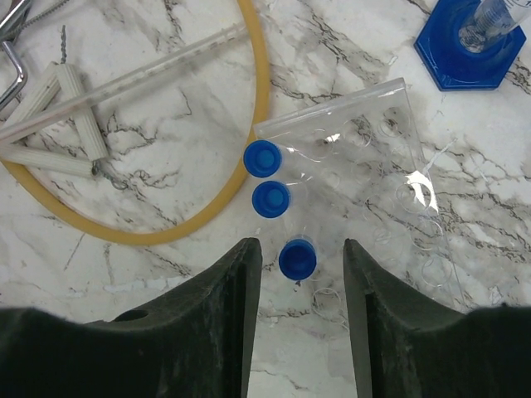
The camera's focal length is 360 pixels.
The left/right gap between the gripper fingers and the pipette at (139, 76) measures 9.1 centimetres to the left.
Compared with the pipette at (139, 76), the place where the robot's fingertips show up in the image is lower.
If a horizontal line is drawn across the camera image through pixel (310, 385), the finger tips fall above it.
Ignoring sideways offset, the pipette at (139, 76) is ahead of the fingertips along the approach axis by 10.0 centimetres.
